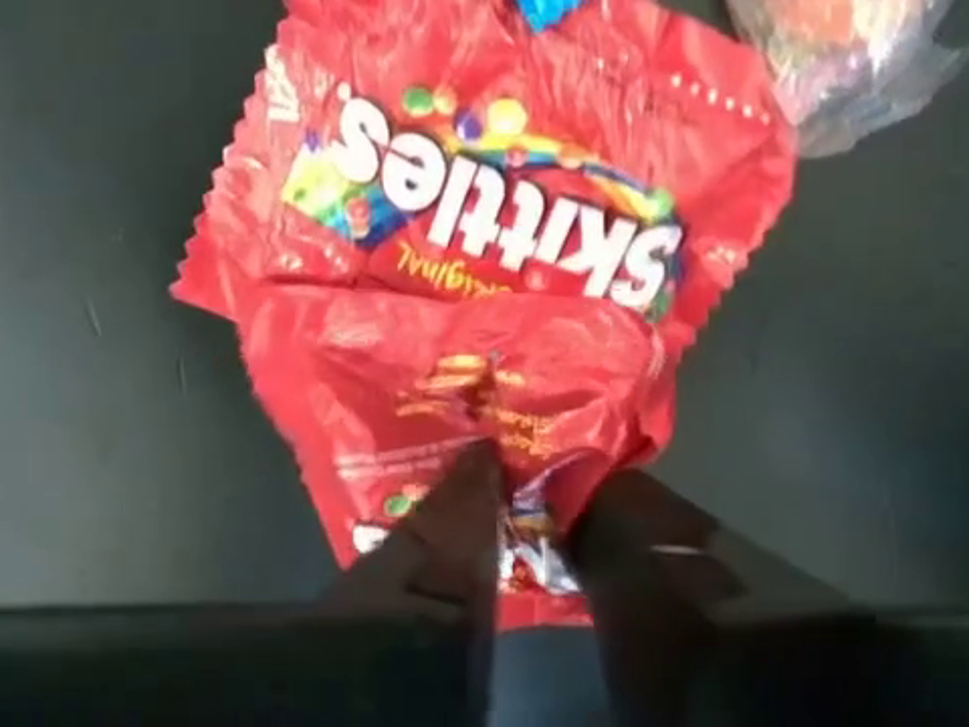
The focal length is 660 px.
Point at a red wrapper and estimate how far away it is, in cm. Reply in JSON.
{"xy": [501, 192], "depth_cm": 9.3}
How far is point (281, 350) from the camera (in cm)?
9.9
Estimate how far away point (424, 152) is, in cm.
9.2
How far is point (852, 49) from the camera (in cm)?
9.3
